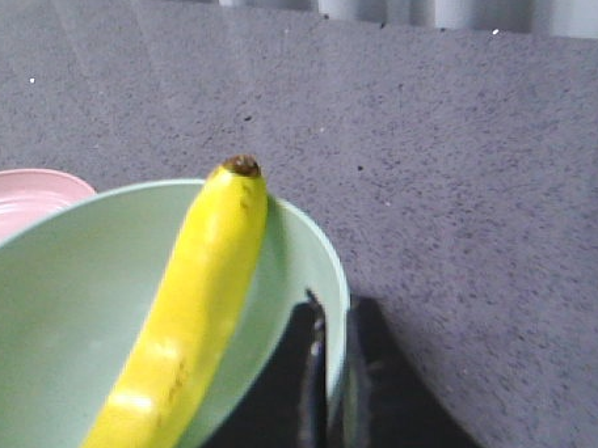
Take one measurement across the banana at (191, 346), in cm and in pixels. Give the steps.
Actual size ≈ 3.9 cm
Edge pixels: (144, 324), (219, 360)
Size in the image = sqrt((219 - 144)^2 + (360 - 324)^2) = 83 px
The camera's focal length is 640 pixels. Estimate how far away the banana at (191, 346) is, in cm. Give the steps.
Distance from the camera = focal length * actual size / size in the image = 640 * 3.9 / 83 = 30.1 cm
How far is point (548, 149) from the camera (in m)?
0.467
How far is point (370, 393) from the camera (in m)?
0.081
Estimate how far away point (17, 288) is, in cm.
32.1
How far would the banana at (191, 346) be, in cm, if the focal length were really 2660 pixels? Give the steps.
Distance from the camera = focal length * actual size / size in the image = 2660 * 3.9 / 83 = 125.0 cm
